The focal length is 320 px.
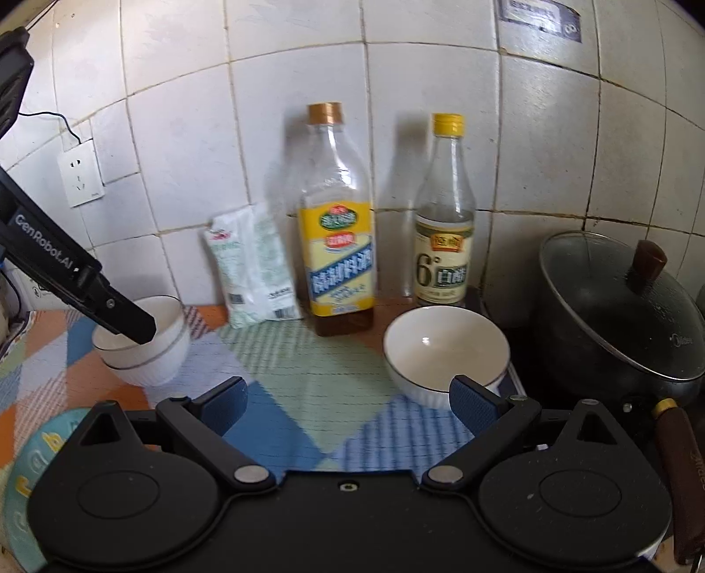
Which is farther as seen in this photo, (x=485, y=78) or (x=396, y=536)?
(x=485, y=78)

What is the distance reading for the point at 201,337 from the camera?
1.357 ft

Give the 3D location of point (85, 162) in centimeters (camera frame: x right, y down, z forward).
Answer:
(-38.6, -21.0, 32.8)

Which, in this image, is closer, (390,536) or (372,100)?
(390,536)

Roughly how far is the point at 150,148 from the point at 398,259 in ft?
1.198

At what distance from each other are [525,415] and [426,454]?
0.210 m

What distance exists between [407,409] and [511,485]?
0.266m

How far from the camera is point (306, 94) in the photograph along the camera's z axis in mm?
305

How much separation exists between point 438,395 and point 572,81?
0.404 m

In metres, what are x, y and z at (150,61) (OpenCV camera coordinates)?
(-0.244, -0.301, 0.263)

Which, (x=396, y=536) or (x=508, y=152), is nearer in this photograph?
(x=396, y=536)

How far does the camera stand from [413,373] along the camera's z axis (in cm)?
31.6

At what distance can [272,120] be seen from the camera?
1.059 ft

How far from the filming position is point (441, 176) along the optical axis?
302mm

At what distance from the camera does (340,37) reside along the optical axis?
264 mm

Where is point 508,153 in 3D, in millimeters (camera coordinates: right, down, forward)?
(193, -184, 331)

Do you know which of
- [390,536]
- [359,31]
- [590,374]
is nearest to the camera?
[390,536]

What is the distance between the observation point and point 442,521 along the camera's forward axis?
1.77 inches

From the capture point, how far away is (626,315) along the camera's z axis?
32.7 cm

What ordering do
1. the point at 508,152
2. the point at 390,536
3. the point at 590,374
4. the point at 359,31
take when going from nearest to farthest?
the point at 390,536
the point at 590,374
the point at 359,31
the point at 508,152

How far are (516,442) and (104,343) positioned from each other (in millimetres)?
383

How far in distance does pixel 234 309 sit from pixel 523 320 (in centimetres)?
42.5

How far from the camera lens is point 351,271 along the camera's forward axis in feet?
1.164
